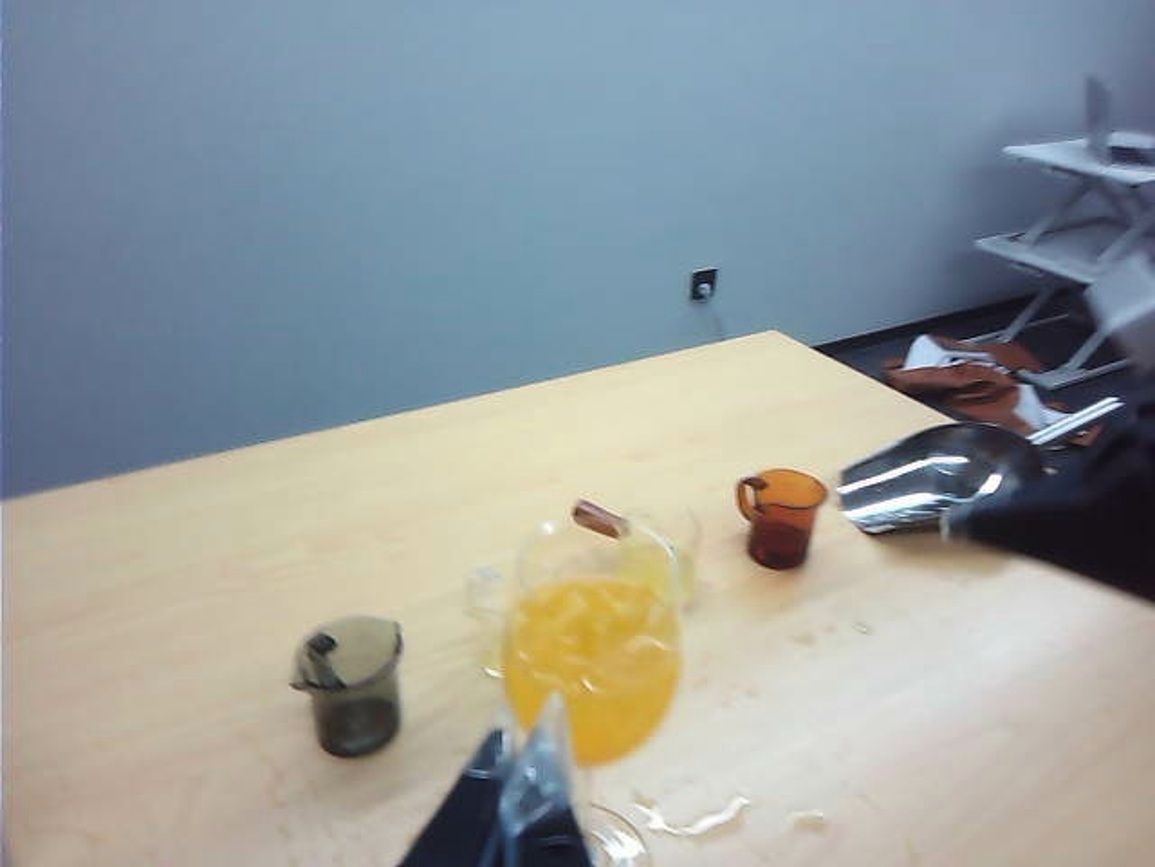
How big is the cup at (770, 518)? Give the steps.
Real size ≈ 7.7 cm
Endpoints: (757, 561), (787, 470)
Size in the image = √((787 − 757)² + (561 − 470)²) = 96 px
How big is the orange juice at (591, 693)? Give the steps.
Real size ≈ 7.4 cm
Endpoints: (591, 577), (591, 763)
Size in the image = 763 − 577 = 186 px
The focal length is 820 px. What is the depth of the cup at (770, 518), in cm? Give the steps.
Depth = focal length × real size / size in the image = 820 × 7.7 / 96 = 65.8 cm
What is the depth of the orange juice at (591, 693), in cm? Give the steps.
Depth = focal length × real size / size in the image = 820 × 7.4 / 186 = 32.6 cm
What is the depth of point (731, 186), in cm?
236.7
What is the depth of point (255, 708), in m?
0.512
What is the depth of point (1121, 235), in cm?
294.6
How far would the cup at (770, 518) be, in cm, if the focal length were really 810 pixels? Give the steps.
Depth = focal length × real size / size in the image = 810 × 7.7 / 96 = 65.0 cm
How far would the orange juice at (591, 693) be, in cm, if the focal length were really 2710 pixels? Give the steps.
Depth = focal length × real size / size in the image = 2710 × 7.4 / 186 = 107.8 cm
